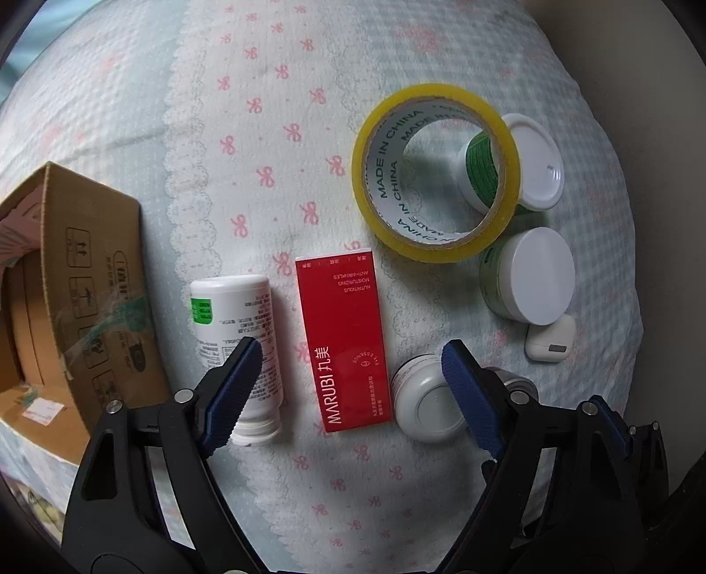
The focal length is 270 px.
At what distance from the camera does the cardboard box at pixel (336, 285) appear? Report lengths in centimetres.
14.1 centimeters.
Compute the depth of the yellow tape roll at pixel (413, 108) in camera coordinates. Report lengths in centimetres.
12.6 centimeters.
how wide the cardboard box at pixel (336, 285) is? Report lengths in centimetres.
4.0 centimeters.
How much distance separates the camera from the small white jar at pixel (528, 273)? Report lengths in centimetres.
15.2 centimeters.
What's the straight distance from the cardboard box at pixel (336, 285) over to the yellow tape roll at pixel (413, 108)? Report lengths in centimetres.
10.5 centimeters.
